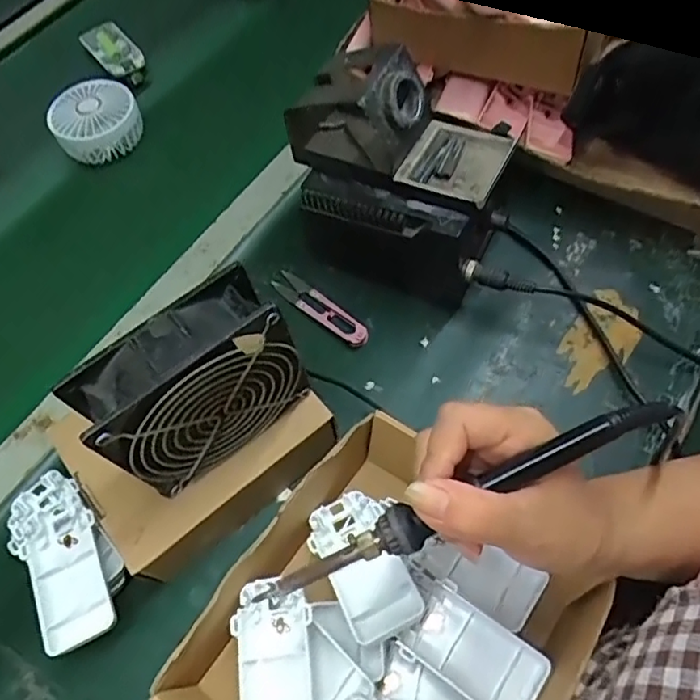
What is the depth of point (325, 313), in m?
0.505
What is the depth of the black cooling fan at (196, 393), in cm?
35.7
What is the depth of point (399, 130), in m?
0.407
